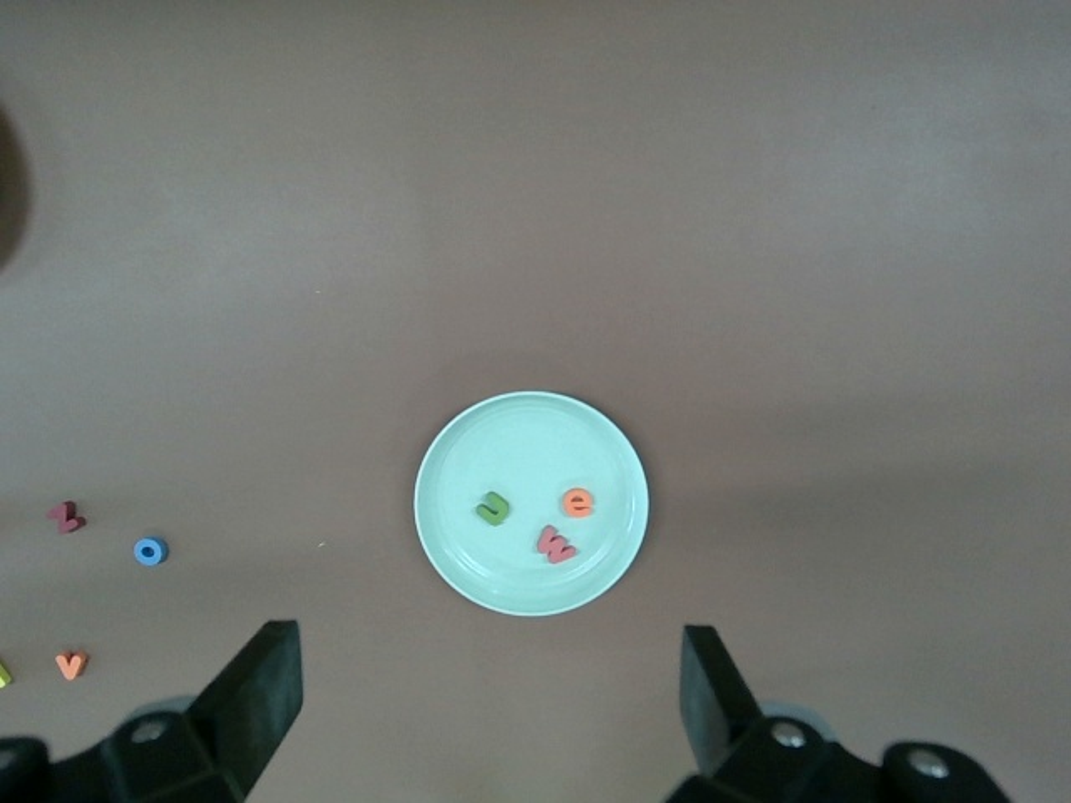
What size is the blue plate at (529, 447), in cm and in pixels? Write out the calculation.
Actual span ≈ 19.7 cm
Edge pixels: (415, 503), (648, 503)
Span in the image = 648 − 415 = 233 px
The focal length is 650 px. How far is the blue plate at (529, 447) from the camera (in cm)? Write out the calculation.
Depth = focal length × actual span ÷ span in the image = 650 × 19.7 ÷ 233 = 55.0 cm
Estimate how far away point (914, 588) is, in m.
0.580
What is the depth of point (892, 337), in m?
0.545
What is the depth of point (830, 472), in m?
0.564
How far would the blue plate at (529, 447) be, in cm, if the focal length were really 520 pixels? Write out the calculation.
Depth = focal length × actual span ÷ span in the image = 520 × 19.7 ÷ 233 = 44.0 cm
